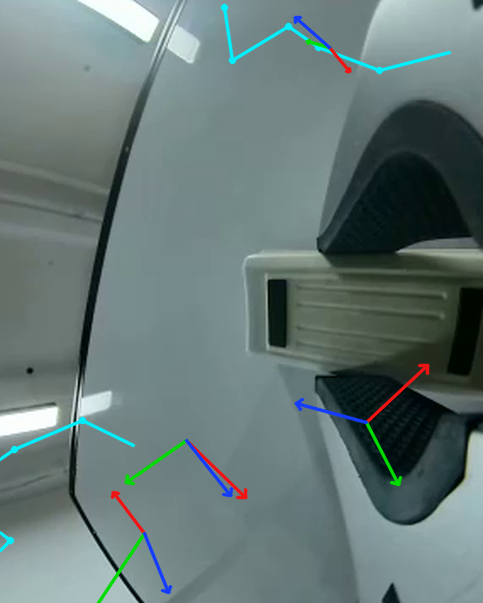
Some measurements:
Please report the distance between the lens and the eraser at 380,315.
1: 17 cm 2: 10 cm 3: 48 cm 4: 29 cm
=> 2: 10 cm
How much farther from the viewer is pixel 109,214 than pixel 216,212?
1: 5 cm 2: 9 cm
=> 2: 9 cm
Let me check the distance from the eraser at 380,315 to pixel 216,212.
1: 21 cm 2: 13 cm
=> 2: 13 cm
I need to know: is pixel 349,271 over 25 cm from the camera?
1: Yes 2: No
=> 2: No
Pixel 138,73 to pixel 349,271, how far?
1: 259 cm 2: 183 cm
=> 1: 259 cm
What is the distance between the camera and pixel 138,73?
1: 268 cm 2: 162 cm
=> 2: 162 cm
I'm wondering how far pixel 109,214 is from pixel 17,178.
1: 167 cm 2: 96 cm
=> 1: 167 cm
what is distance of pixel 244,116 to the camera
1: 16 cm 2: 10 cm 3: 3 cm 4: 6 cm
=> 1: 16 cm
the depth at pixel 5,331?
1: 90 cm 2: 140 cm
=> 2: 140 cm
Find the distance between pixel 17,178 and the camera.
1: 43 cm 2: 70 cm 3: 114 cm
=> 3: 114 cm
